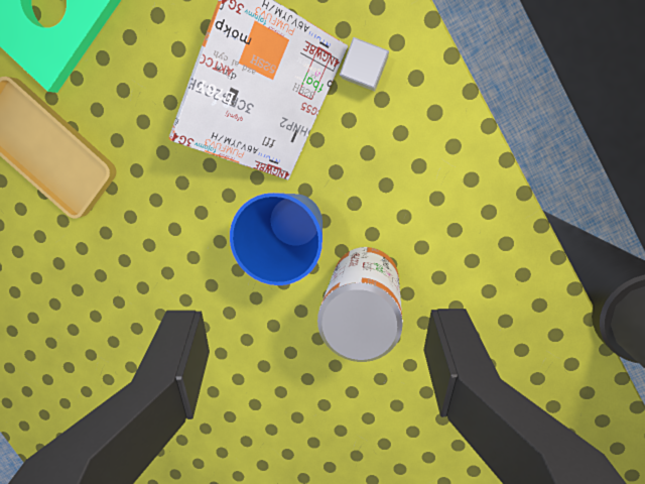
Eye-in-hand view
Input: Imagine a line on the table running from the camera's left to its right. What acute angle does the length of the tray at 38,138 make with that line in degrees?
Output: 42 deg.
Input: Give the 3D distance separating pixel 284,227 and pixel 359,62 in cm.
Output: 17.2 centimetres.
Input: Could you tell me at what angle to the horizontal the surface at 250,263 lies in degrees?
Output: 81 deg.
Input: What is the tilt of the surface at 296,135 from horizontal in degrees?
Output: 40 deg.
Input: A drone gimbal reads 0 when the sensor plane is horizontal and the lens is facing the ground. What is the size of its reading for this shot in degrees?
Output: 15 deg.
